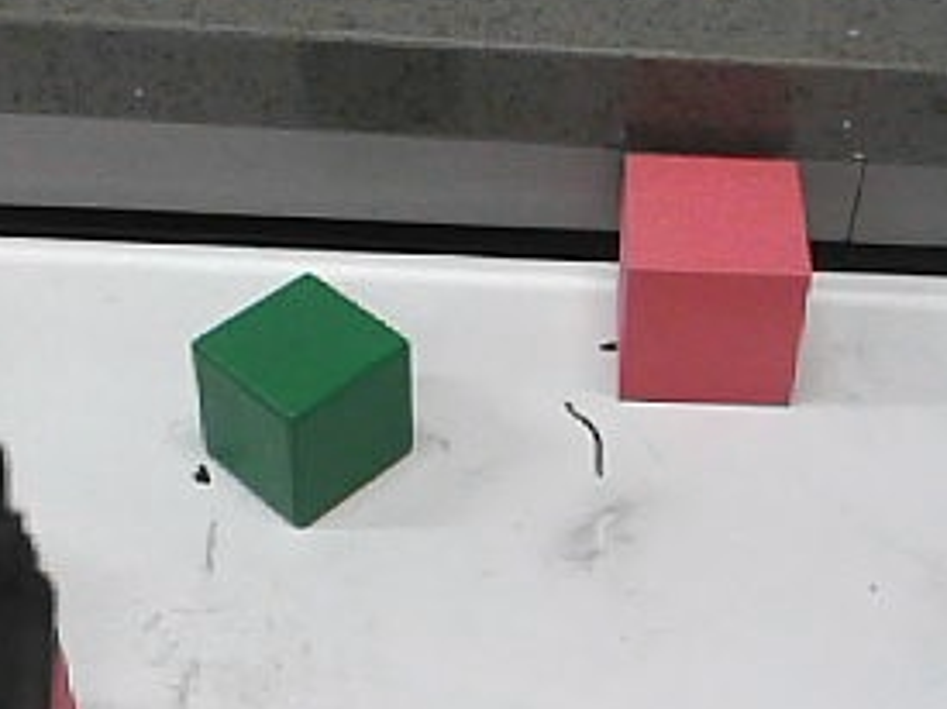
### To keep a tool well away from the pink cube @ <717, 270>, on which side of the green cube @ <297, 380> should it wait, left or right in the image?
left

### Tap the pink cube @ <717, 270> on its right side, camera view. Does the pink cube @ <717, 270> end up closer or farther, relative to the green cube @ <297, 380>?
closer

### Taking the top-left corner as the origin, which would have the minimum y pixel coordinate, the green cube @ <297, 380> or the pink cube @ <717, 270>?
the pink cube

